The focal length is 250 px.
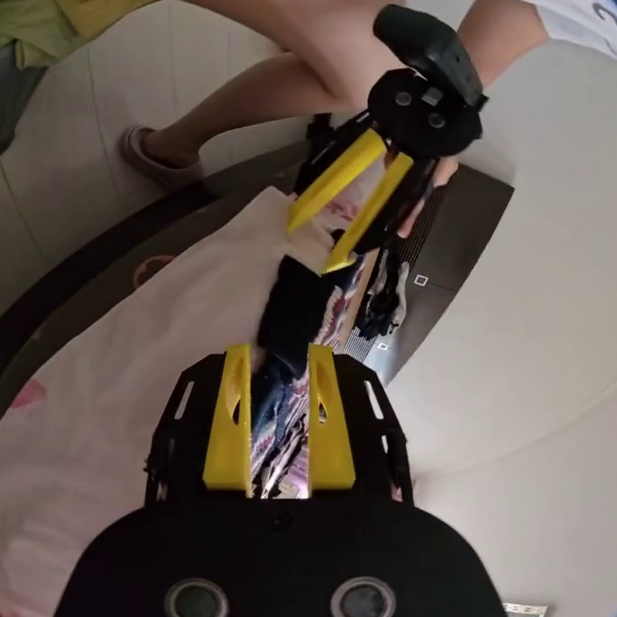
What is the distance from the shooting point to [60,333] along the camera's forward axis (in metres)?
0.18

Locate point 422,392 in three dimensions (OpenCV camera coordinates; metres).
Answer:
(1.333, 0.947, 2.692)

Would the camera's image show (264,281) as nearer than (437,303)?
Yes

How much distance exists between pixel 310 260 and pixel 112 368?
243 mm

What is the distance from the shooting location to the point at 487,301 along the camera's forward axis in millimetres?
1701

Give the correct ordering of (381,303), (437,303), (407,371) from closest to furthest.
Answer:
(381,303) → (437,303) → (407,371)

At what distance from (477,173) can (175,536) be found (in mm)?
1697

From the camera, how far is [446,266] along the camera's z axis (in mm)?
1618

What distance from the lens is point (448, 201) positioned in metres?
1.32

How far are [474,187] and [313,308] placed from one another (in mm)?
1511

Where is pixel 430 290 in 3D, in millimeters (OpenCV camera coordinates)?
(912, -135, 1788)

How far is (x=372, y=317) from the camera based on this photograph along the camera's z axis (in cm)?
138.5

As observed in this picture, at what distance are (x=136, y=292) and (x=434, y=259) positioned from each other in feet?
5.79

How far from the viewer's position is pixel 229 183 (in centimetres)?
56.0

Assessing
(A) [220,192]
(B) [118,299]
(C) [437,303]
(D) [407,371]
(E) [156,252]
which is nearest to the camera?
(B) [118,299]

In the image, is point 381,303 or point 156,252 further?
point 381,303

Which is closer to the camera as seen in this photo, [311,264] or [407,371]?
[311,264]

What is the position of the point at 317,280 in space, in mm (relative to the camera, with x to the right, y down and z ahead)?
(11, -33, 303)

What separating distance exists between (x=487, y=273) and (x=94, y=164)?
2156mm

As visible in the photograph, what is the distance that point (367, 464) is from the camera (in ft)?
0.20

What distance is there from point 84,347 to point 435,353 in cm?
250.9

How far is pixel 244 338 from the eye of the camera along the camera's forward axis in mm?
236

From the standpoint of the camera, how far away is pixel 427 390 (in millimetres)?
2643
